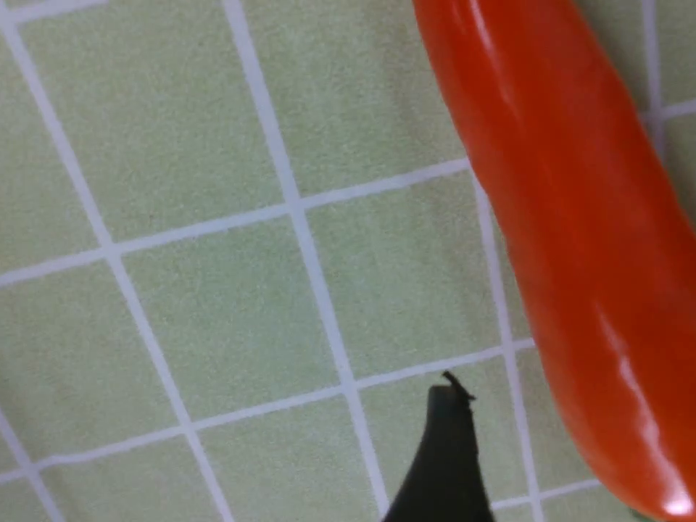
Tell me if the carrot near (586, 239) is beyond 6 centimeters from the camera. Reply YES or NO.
YES.
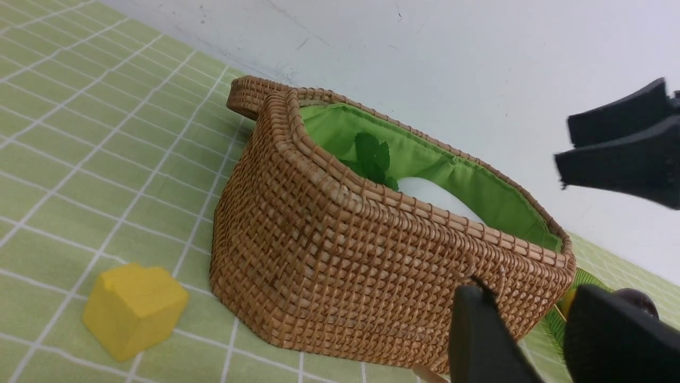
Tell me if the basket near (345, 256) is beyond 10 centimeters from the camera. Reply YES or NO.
YES.
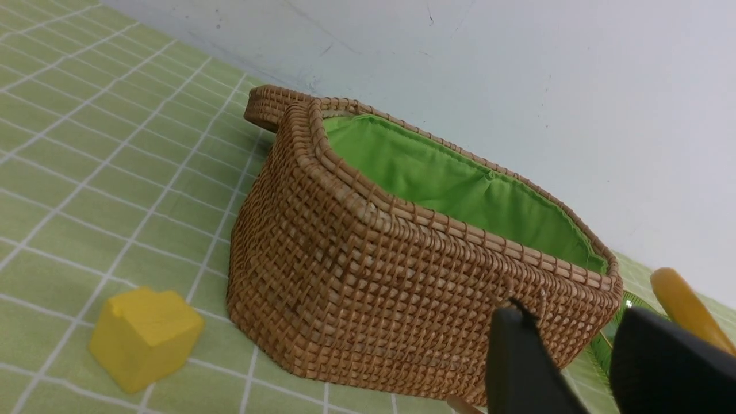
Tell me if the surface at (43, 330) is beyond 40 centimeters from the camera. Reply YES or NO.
NO.
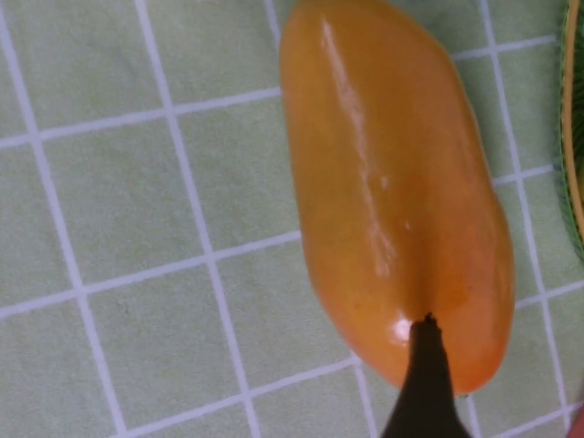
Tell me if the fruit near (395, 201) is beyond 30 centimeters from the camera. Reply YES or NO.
NO.
